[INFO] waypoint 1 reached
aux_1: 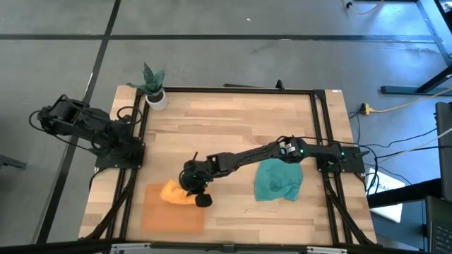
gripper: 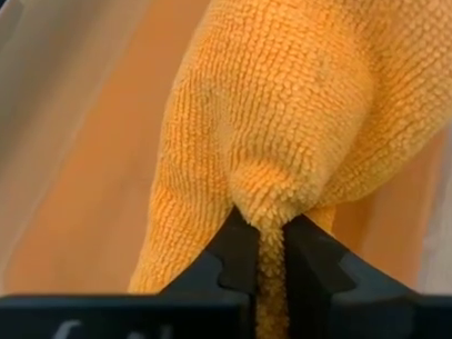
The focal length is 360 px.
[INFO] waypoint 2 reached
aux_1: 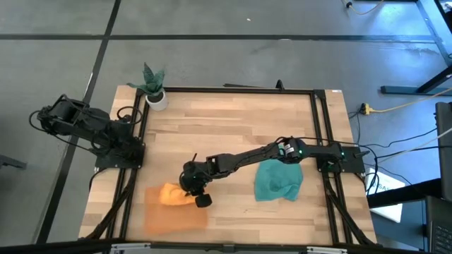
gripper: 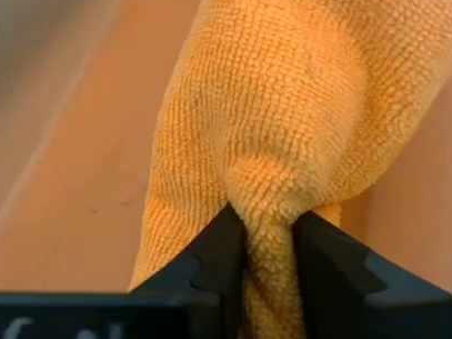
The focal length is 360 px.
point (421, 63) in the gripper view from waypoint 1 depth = 9cm
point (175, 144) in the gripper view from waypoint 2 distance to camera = 11cm
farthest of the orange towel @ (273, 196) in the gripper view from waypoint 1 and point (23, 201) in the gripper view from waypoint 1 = Point (23, 201) in the gripper view from waypoint 1
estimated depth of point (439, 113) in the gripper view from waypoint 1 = 10cm
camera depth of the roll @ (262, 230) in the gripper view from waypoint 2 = 9cm
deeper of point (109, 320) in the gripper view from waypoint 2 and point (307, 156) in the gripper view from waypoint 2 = Point (307, 156) in the gripper view from waypoint 2
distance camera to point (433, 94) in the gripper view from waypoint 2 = 11cm
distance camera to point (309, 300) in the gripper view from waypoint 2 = 8cm
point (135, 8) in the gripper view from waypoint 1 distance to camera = 24cm
